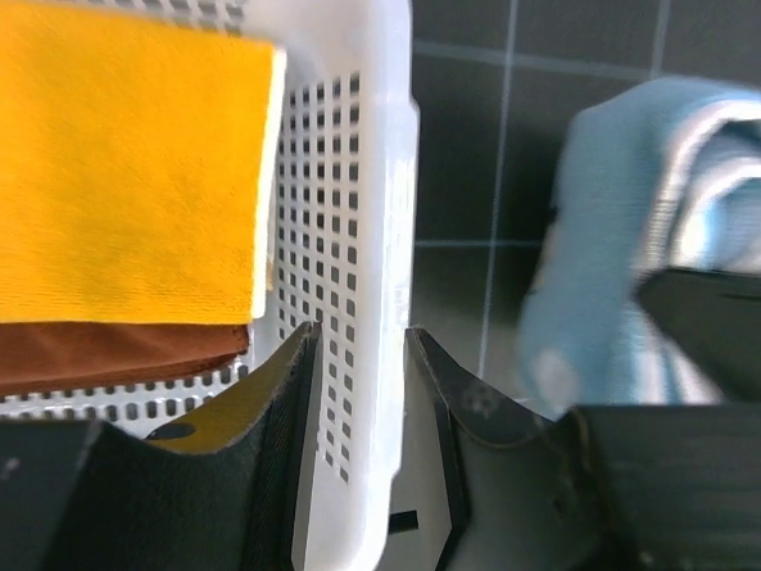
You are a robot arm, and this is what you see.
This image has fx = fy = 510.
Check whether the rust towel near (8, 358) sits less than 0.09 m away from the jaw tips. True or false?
false

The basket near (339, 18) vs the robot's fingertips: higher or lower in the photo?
higher

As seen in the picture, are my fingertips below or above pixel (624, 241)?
below

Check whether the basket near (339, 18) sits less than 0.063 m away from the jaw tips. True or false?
false

